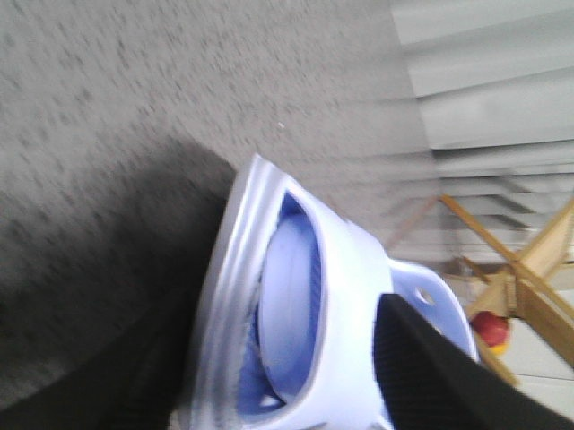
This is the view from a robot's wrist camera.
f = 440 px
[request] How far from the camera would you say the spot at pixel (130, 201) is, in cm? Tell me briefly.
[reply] The z-distance from the camera to the spot at pixel (130, 201) is 15.5cm.
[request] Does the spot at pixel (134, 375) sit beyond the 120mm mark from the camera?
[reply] no
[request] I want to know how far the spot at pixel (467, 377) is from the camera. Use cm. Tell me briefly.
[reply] Relative to the camera, the spot at pixel (467, 377) sits at a depth of 7.8cm.
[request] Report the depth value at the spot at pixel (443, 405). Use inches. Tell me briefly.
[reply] The spot at pixel (443, 405) is at a depth of 3.2in.
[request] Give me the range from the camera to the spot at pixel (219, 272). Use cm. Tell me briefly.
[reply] The z-distance from the camera to the spot at pixel (219, 272) is 11.8cm.
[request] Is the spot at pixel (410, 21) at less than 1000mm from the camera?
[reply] yes
